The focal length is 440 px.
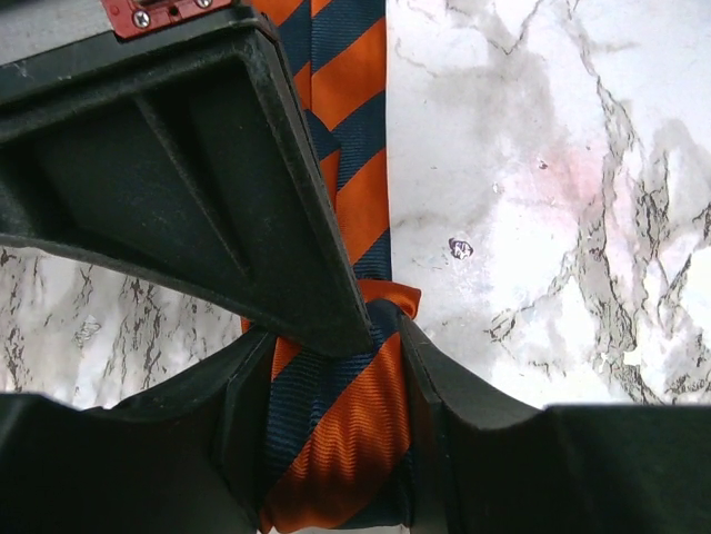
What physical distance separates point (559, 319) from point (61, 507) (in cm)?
16.4

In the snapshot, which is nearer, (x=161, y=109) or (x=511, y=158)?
(x=161, y=109)

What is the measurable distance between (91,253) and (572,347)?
0.158 meters

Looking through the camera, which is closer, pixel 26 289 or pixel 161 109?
pixel 161 109

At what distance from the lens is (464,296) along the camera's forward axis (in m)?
0.164

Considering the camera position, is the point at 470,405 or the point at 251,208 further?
the point at 251,208

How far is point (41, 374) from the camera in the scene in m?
0.154

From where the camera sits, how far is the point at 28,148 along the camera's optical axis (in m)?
0.087

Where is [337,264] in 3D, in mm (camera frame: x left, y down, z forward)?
(5, -2, 106)

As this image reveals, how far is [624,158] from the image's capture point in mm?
177

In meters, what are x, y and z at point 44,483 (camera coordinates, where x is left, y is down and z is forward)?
(0.023, 0.015, 0.031)

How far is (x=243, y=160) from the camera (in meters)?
0.092

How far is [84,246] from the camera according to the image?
9.4 cm

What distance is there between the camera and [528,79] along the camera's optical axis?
182mm

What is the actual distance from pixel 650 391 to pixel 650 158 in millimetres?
93

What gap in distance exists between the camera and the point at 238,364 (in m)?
0.097

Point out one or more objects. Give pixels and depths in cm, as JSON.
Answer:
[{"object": "marble tabletop", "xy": [556, 167], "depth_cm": 17.5}]

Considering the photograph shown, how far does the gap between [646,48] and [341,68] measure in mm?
133
